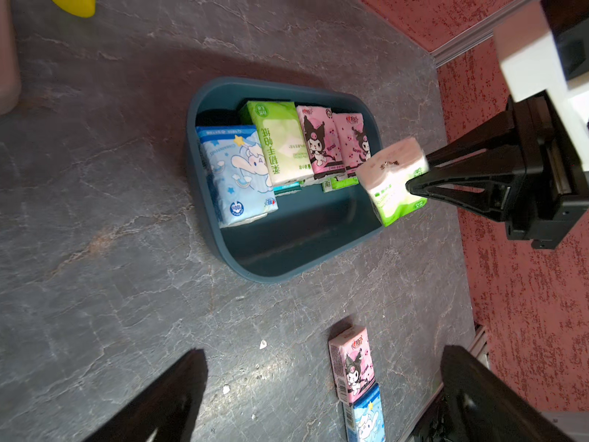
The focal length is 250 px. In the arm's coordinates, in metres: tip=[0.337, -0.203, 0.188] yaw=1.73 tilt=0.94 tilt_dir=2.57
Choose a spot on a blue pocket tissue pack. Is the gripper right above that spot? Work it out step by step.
Blue pocket tissue pack: at (233, 154)
Spot straight below the gripper: (193, 306)
Gap right in the picture: about 0.002 m
Gap up in the picture: about 0.116 m
Picture right, in the arm's axes = (cos(yaw), sin(yaw)) = (cos(1.73), sin(1.73)) = (-0.159, 0.987)
Picture up, in the arm's axes = (-sin(yaw), cos(yaw)) = (-0.987, -0.159)
Move = gap right * picture right + gap up * picture up = 0.002 * (-0.159, 0.987) + 0.116 * (-0.987, -0.159) = (-0.115, -0.016) m
New position = tip + move = (0.337, -0.203) + (-0.115, -0.016) = (0.222, -0.219) m
Length of the move = sqrt((-0.115)^2 + (-0.016)^2) = 0.116 m
Lined up (within 0.02 m)? 0.116 >= 0.02, so no
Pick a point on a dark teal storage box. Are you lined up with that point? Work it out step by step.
Dark teal storage box: at (318, 223)
Spot straight below the gripper: (193, 306)
Gap right in the picture: about 0.145 m
Gap up in the picture: about 0.086 m
Picture right, in the arm's axes = (cos(yaw), sin(yaw)) = (cos(1.73), sin(1.73)) = (-0.159, 0.987)
Picture up, in the arm's axes = (-sin(yaw), cos(yaw)) = (-0.987, -0.159)
Move = gap right * picture right + gap up * picture up = 0.145 * (-0.159, 0.987) + 0.086 * (-0.987, -0.159) = (-0.108, 0.129) m
New position = tip + move = (0.337, -0.203) + (-0.108, 0.129) = (0.229, -0.074) m
Length of the move = sqrt((-0.108)^2 + 0.129^2) = 0.168 m
Lined up (within 0.02 m)? 0.168 >= 0.02, so no
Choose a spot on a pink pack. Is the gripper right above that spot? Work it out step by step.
Pink pack: at (351, 355)
Spot straight below the gripper: (193, 306)
Gap right in the picture: about 0.180 m
Gap up in the picture: about -0.069 m
Picture right, in the arm's axes = (cos(yaw), sin(yaw)) = (cos(1.73), sin(1.73)) = (-0.159, 0.987)
Picture up, in the arm's axes = (-sin(yaw), cos(yaw)) = (-0.987, -0.159)
Move = gap right * picture right + gap up * picture up = 0.180 * (-0.159, 0.987) + (-0.069) * (-0.987, -0.159) = (0.039, 0.189) m
New position = tip + move = (0.337, -0.203) + (0.039, 0.189) = (0.376, -0.014) m
Length of the move = sqrt(0.039^2 + 0.189^2) = 0.193 m
Lined up (within 0.02 m)? 0.193 >= 0.02, so no
